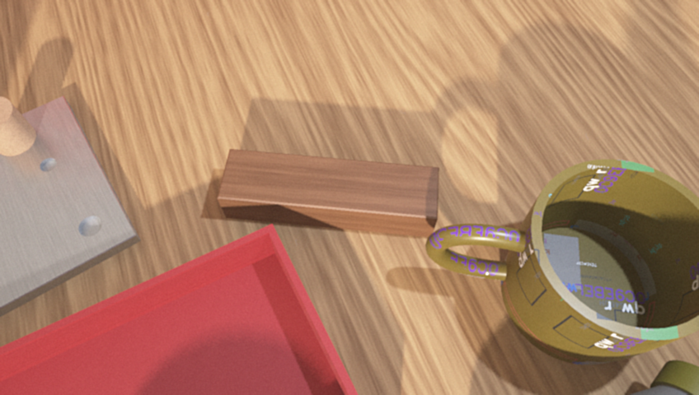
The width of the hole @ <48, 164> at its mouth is 0.4 inches.
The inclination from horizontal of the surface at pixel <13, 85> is 0 degrees.
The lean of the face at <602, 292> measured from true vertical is 90 degrees.
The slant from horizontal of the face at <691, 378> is 31 degrees.
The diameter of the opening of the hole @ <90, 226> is 0.5 inches.
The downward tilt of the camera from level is 62 degrees.
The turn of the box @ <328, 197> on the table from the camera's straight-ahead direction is 84 degrees.
